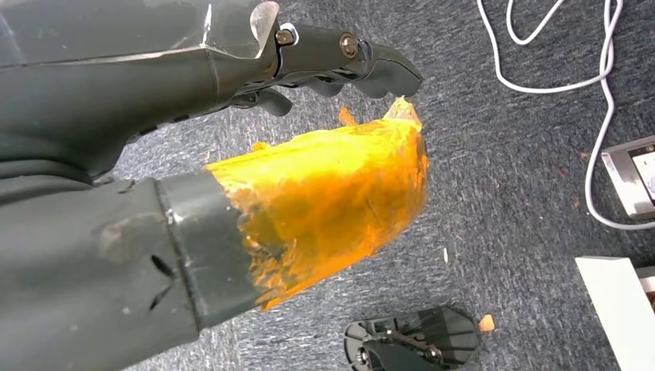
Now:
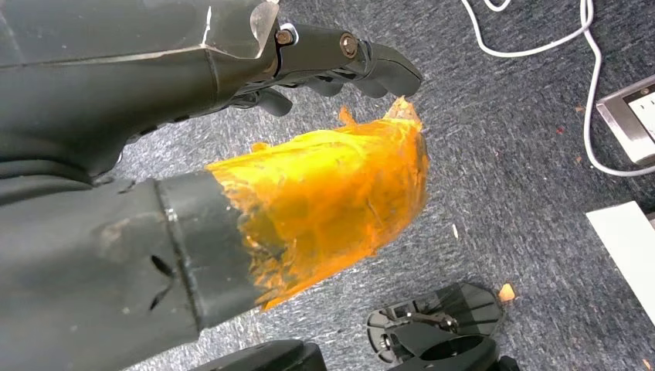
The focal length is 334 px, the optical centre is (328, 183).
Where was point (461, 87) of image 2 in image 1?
[472, 114]
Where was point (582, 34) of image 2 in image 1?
[598, 81]
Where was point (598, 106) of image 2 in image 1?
[603, 155]
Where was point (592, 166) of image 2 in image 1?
[588, 213]
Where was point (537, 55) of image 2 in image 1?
[552, 94]
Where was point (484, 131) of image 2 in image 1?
[489, 161]
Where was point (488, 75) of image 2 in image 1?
[501, 106]
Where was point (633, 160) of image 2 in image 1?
[628, 213]
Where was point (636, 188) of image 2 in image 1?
[627, 241]
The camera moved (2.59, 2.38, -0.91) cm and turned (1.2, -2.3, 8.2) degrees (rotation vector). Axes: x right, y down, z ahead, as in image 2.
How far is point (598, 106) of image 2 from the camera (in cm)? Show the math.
Same point in image 1: (603, 155)
Lens distortion: small
Without the rotation = (603, 155) rotated by (-1.2, 2.3, -8.2) degrees = (619, 120)
Shift in x = 619 - 598 = 21 px
Pixels from centre = 619 - 328 = 291 px
Depth = (focal length · move right - pixels from centre · move ahead) / shift = (334 · 2.59 - 291 · (-0.91)) / 21 = (865.06 - (-264.81)) / 21 = 1129.87 / 21 = 53.8 cm
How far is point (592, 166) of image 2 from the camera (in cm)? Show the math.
Same point in image 1: (588, 213)
Lens distortion: small
Without the rotation = (588, 213) rotated by (-1.2, 2.3, -8.2) degrees = (613, 181)
Shift in x = 613 - 592 = 21 px
Pixels from centre = 613 - 328 = 285 px
Depth = (focal length · move right - pixels from centre · move ahead) / shift = (334 · 2.59 - 285 · (-0.91)) / 21 = (865.06 - (-259.35)) / 21 = 1124.41 / 21 = 53.5 cm
